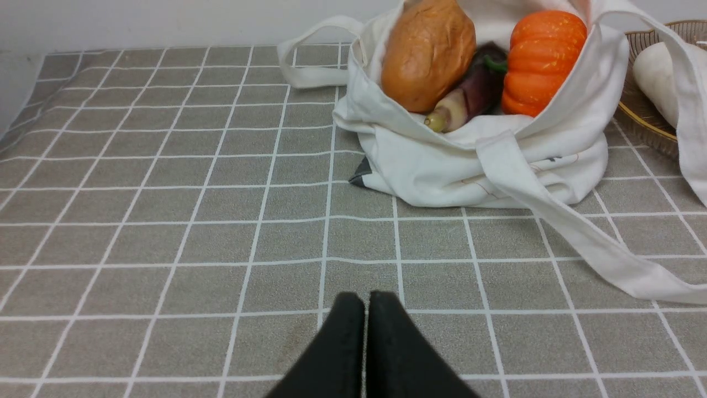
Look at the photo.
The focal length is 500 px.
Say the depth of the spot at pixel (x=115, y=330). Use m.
0.284 meters
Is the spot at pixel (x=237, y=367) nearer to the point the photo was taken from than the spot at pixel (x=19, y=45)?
yes
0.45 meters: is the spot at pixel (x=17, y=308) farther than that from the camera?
no
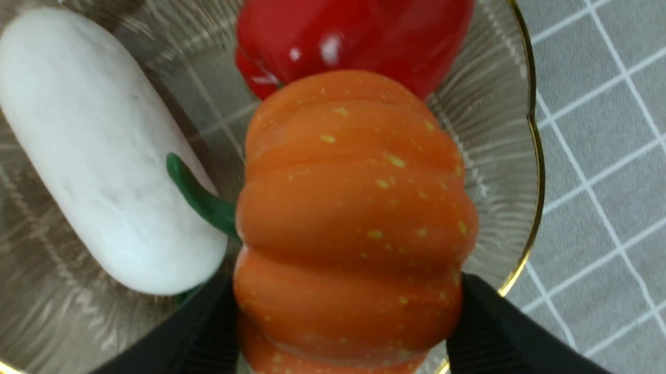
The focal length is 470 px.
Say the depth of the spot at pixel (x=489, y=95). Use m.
0.211 meters
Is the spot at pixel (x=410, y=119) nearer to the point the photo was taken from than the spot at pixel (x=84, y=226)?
yes
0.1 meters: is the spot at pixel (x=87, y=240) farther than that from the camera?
yes
